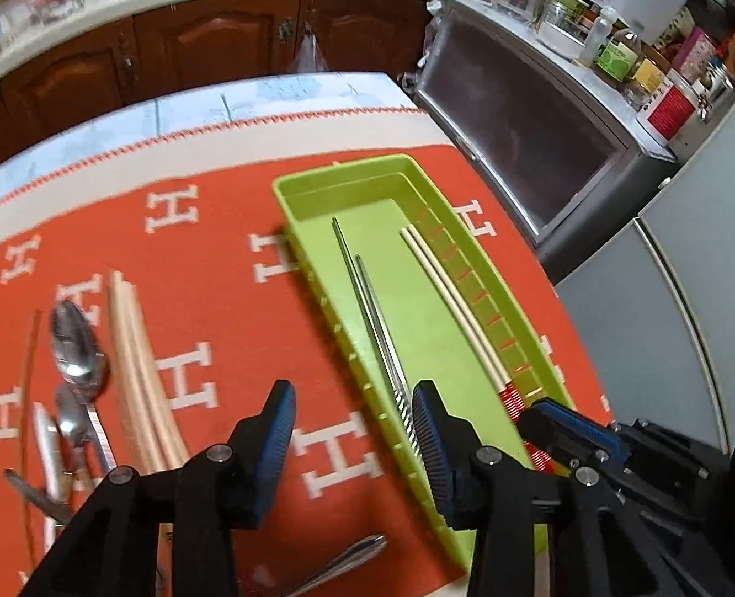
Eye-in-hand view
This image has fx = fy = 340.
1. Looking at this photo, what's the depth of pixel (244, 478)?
2.8 inches
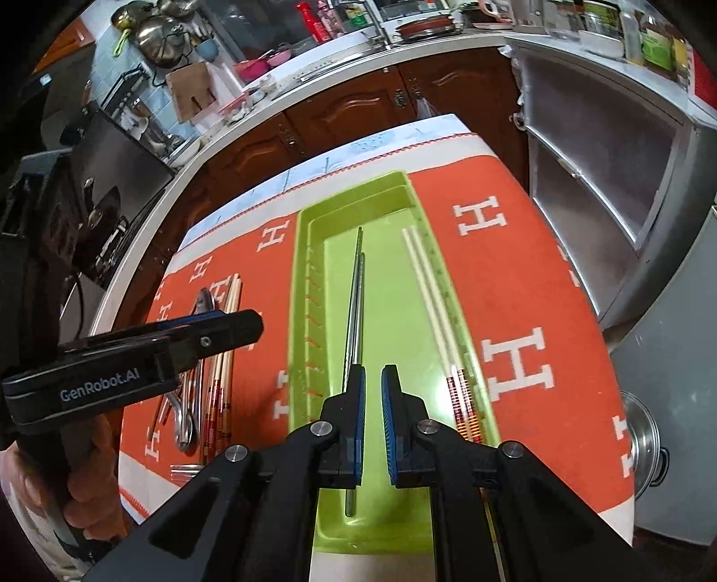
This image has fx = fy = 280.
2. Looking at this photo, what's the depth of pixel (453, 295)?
6.2 inches
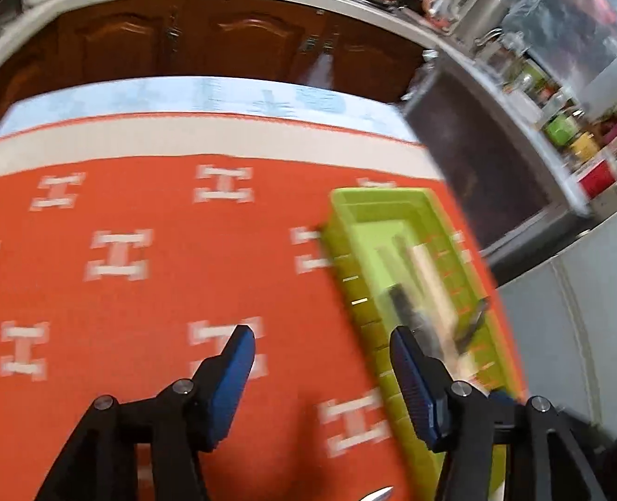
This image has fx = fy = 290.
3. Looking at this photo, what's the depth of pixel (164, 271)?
7.8 inches
